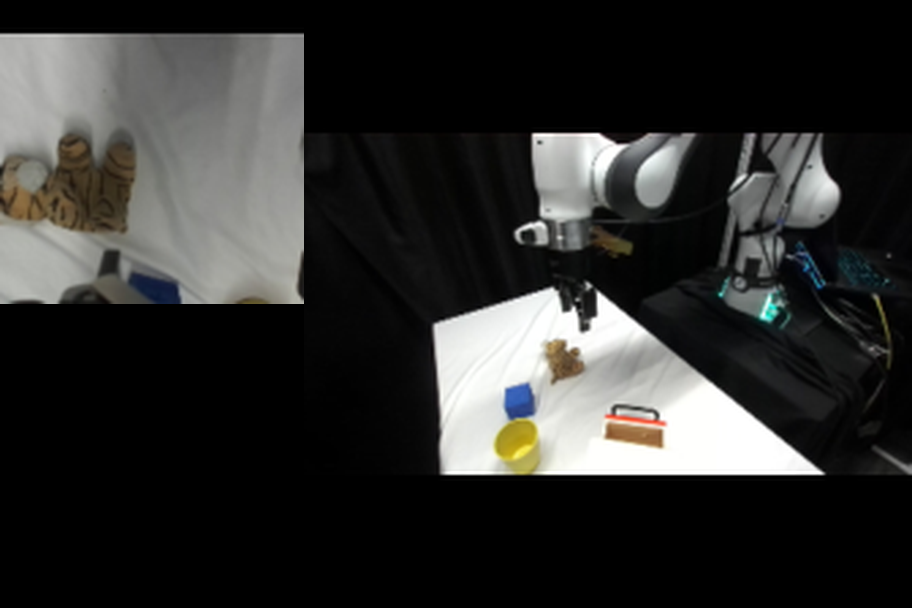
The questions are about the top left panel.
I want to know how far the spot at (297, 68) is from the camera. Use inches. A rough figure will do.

Estimated at 13 in.

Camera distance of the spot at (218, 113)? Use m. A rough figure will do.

The spot at (218, 113) sits about 0.34 m away.

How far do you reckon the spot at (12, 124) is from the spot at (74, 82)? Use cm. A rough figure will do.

Looks like 7 cm.

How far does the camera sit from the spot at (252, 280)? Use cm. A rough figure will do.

It's about 38 cm away.

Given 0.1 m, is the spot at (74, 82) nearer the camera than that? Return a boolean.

False

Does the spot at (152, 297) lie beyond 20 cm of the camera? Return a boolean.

True

